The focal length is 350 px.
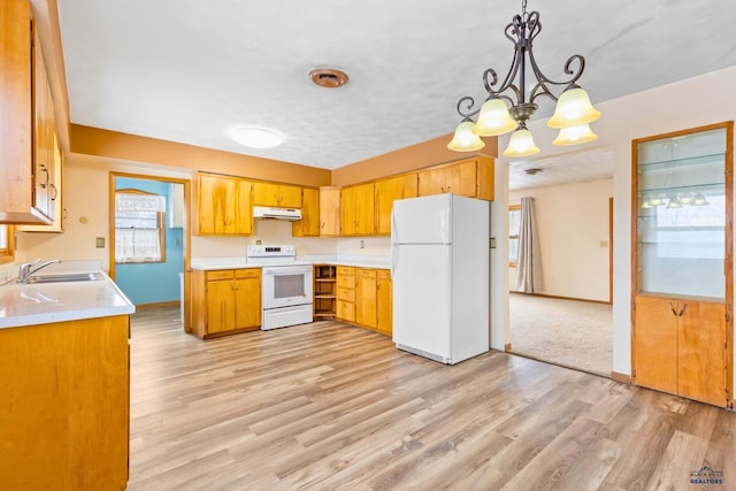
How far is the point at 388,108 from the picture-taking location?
3188 millimetres

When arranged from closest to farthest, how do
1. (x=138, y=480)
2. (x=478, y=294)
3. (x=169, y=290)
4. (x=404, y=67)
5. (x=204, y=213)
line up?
(x=138, y=480) < (x=404, y=67) < (x=478, y=294) < (x=204, y=213) < (x=169, y=290)

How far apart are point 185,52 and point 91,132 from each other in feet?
7.46

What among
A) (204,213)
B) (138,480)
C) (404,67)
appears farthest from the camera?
(204,213)

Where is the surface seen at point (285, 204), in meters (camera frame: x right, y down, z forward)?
(-1.22, -0.61, 5.18)

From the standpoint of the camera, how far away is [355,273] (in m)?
4.85

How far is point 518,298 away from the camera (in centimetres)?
736

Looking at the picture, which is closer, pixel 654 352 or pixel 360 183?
pixel 654 352

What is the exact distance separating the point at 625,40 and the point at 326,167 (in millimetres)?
4161

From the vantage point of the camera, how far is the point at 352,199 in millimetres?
5219

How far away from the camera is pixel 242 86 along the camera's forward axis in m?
2.75

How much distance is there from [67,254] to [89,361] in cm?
319

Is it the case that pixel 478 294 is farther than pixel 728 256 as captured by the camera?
Yes

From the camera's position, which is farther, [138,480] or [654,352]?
[654,352]

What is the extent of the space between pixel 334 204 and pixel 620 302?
12.6 ft

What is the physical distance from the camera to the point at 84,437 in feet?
4.93

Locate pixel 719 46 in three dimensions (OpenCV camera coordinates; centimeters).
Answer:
(222, -126, 221)

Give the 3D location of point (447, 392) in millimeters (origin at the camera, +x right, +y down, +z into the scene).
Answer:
(632, 1164, 2766)

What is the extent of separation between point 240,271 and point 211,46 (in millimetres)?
2877

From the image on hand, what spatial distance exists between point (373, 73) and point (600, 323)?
4.82 meters

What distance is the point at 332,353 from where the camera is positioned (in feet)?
12.2

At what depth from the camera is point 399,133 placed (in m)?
3.94

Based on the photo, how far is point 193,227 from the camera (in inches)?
181
